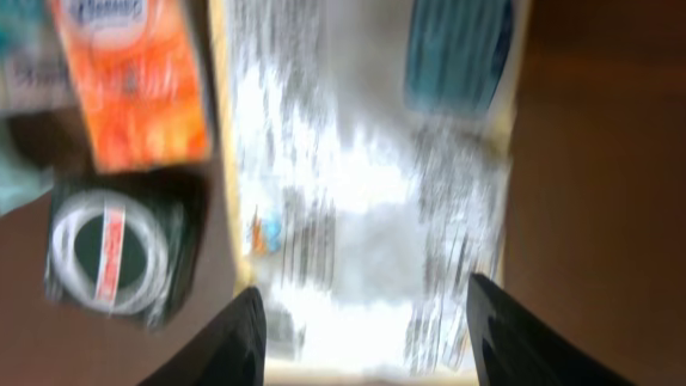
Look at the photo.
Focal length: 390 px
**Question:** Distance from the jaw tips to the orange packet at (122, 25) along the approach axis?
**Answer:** 8.4 centimetres

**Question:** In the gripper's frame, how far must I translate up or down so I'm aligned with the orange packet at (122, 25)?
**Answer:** up: 6.0 centimetres

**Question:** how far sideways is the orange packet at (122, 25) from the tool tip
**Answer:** left: 8.9 centimetres

